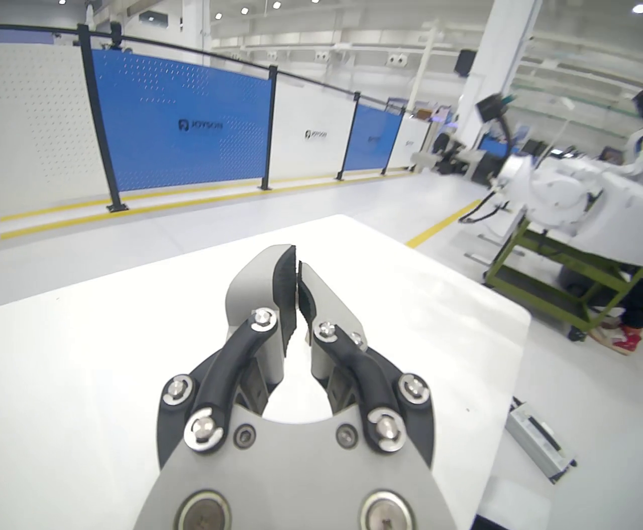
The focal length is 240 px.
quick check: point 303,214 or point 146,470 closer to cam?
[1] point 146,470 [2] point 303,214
1

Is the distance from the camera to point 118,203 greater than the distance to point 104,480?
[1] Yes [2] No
1

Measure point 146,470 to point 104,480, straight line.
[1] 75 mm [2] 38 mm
2

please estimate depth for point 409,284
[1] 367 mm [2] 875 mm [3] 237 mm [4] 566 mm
4

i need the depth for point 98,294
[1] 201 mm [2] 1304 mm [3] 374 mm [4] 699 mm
3

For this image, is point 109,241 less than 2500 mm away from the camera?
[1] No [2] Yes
2

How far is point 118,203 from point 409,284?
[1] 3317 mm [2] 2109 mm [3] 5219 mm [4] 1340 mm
2

